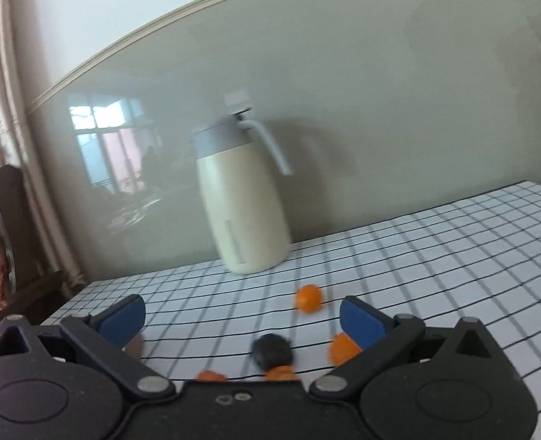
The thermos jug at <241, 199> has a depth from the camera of 49.7 cm.
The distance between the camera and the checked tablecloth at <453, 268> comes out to 34.7 cm.
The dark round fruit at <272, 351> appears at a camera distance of 27.4 cm.
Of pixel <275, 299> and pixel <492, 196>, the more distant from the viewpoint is pixel <492, 196>.
